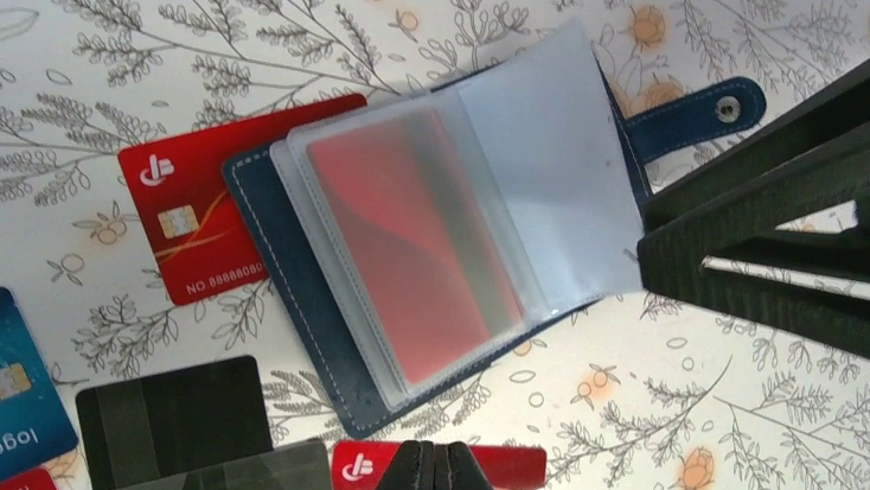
Is the width of the black card located at <174, 421> smaller than 2 in? Return JSON. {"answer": true}
Would the black card located at <174, 421> need to be nudged right or left to be horizontally centred in the image? Return JSON. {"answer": "right"}
Keeping the camera still, which direction would the red VIP credit card located at <209, 263> have to move to be centred left-to-right in the image? Answer left or right. Return JSON. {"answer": "right"}
The black card located at <174, 421> won't move. To reach it, does the red VIP credit card located at <209, 263> go up or down in the image? Return JSON. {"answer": "down"}
